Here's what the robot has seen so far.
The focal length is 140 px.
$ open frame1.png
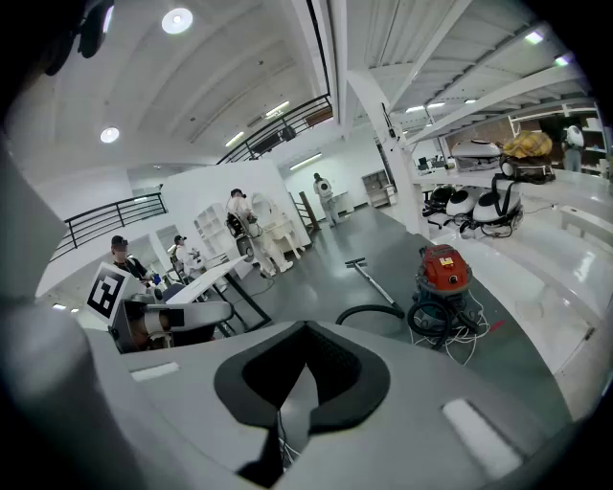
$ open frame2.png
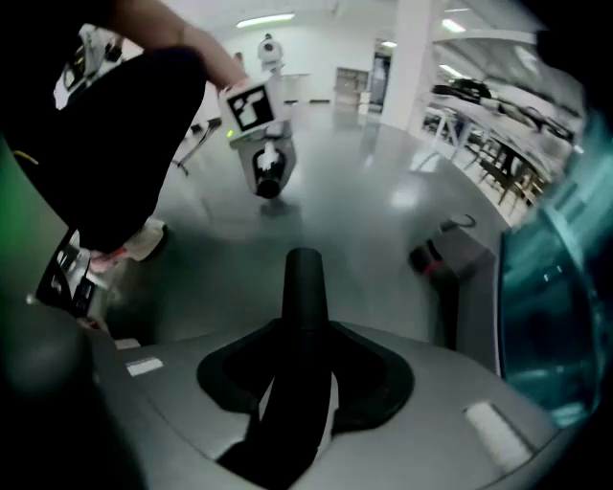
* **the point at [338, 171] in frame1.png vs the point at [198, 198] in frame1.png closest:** The point at [198, 198] in frame1.png.
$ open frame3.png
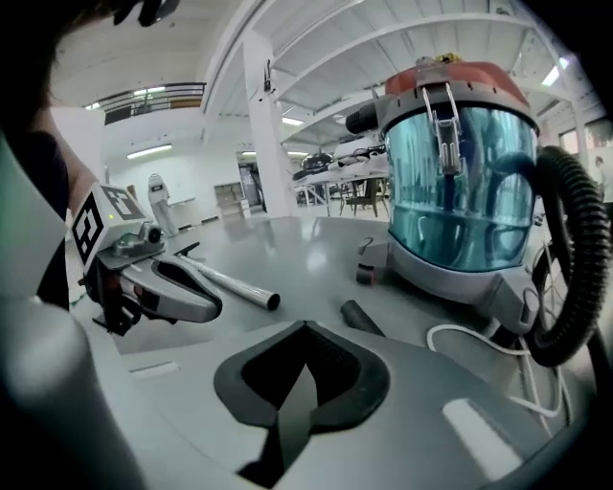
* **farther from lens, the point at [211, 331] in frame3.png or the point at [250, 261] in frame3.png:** The point at [250, 261] in frame3.png.
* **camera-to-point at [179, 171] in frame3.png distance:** 2.83 m.
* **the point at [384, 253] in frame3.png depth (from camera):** 0.26 m.
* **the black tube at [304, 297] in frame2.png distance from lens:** 0.10 m.
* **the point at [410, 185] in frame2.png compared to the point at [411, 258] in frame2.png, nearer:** The point at [411, 258] in frame2.png.
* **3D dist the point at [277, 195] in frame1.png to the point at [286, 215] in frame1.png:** 0.46 m.
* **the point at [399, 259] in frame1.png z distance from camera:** 1.44 m.
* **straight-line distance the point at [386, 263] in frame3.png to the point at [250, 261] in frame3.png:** 0.45 m.
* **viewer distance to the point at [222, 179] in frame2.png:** 0.38 m.
